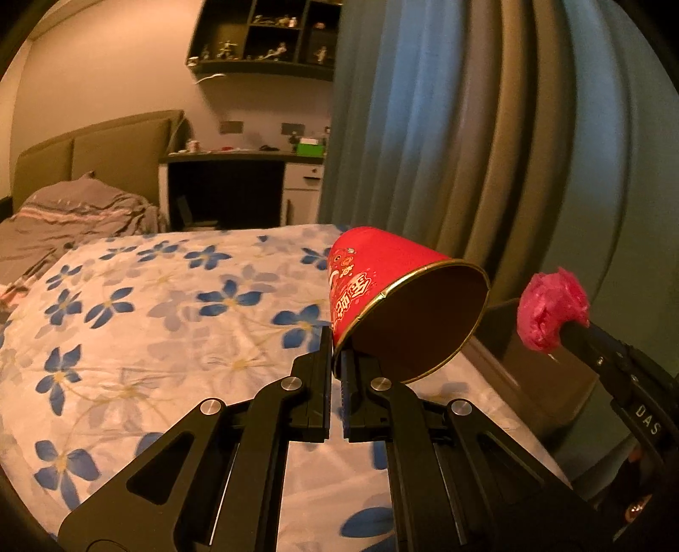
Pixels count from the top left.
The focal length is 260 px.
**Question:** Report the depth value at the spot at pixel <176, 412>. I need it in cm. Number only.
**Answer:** 19.1

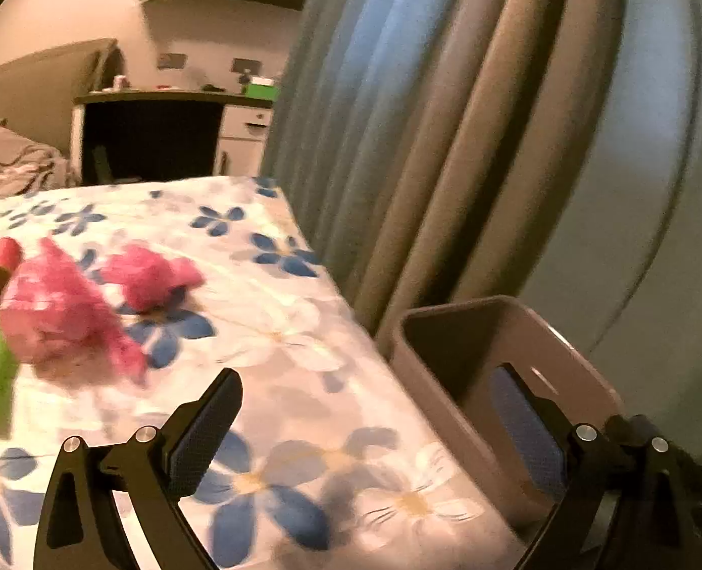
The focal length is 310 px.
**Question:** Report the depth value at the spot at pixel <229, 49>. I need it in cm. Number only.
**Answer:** 130.0

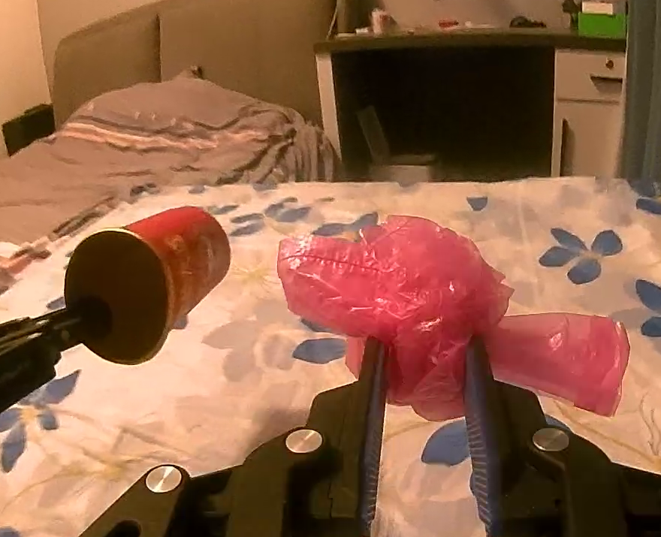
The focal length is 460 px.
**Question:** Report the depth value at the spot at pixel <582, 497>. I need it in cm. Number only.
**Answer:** 6.0

